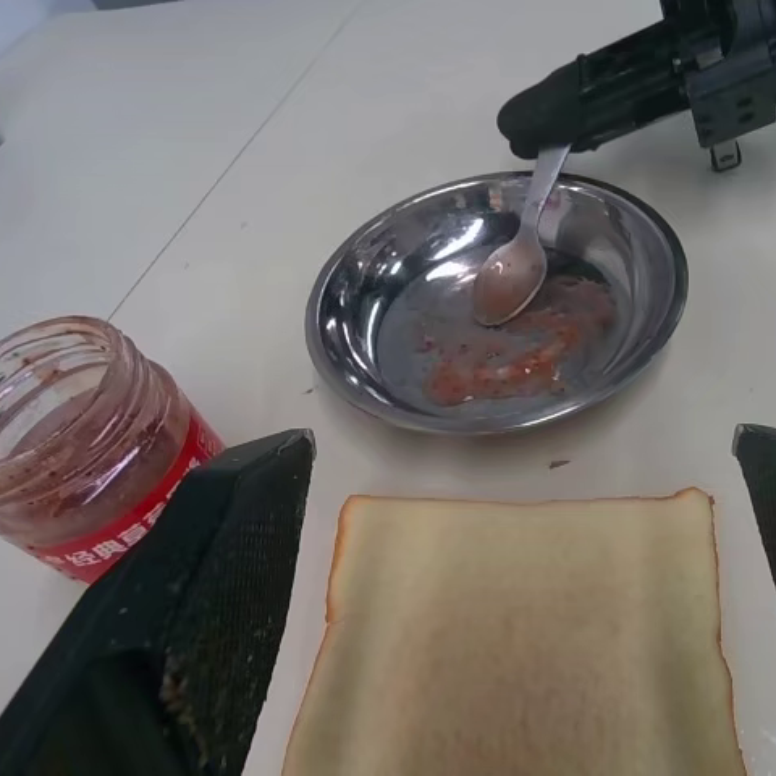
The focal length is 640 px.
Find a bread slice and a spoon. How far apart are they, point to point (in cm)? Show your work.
Bread slice: pixel (508, 639), depth ≈ 16.3 cm
Spoon: pixel (511, 275), depth ≈ 25.6 cm
Difference in the image plane ≈ 11.0 cm
Depth difference = 25.6 − 16.3 = 9.3 cm
Distance = √(difference in the image plane² + depth difference²) = √(11.0² + 9.3²) = 14.4 cm
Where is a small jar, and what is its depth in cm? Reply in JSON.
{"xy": [80, 437], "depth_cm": 14.4}
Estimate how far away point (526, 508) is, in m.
0.189
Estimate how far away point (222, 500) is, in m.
0.071
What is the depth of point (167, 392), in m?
0.165
